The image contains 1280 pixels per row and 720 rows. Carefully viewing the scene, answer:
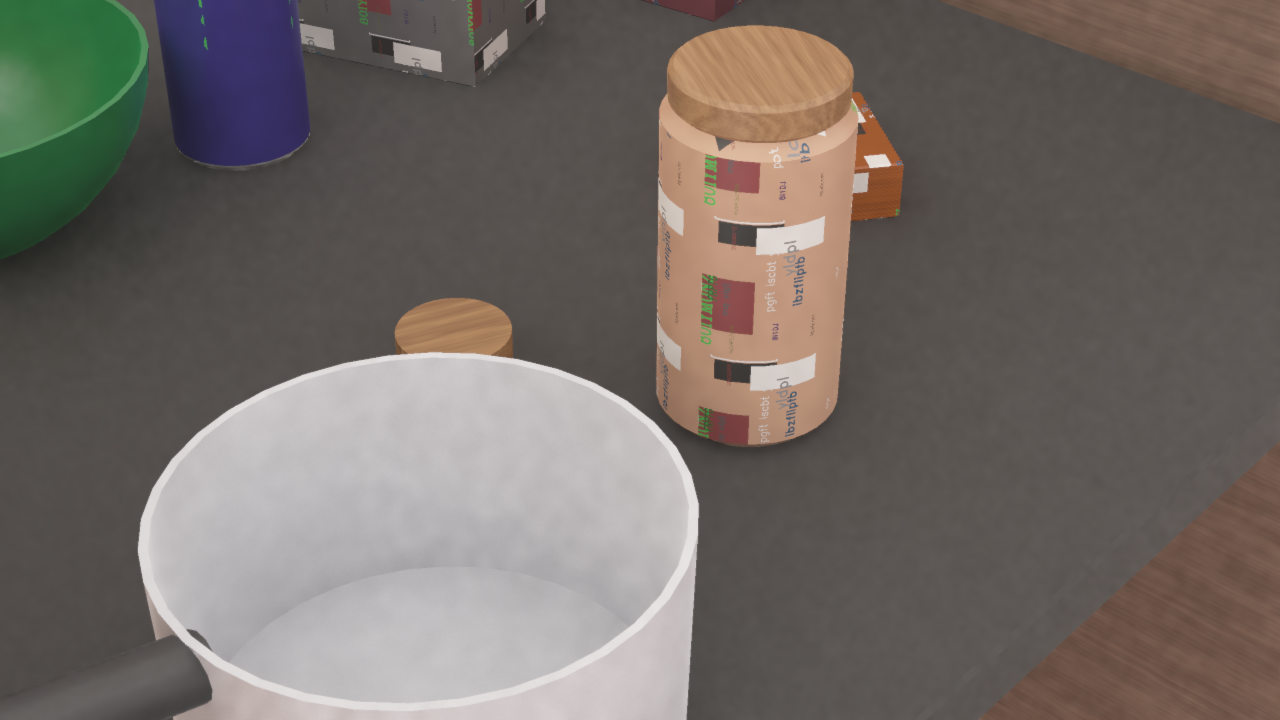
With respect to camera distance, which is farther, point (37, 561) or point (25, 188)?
point (25, 188)

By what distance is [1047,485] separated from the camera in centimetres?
78.7

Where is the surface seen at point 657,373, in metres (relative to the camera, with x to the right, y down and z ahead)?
(0.007, 0.005, 0.817)

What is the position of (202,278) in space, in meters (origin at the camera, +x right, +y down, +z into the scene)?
(-0.194, -0.036, 0.904)

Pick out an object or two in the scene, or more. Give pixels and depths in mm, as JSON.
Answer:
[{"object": "jar", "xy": [753, 233], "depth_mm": 742}]

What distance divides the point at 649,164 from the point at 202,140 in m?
0.214

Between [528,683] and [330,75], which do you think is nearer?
[528,683]

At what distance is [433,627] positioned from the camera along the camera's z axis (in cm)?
71.4

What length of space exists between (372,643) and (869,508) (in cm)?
19.7

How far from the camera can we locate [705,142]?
2.397 ft

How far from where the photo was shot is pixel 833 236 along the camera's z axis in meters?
0.758

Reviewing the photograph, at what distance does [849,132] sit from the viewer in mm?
741

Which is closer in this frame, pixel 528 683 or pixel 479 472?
pixel 528 683

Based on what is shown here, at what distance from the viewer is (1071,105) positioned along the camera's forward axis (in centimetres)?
104.0

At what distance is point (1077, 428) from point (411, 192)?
33.8cm

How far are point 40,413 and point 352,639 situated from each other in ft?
0.645

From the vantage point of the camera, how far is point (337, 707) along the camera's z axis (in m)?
0.555

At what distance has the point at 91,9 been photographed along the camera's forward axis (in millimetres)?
963
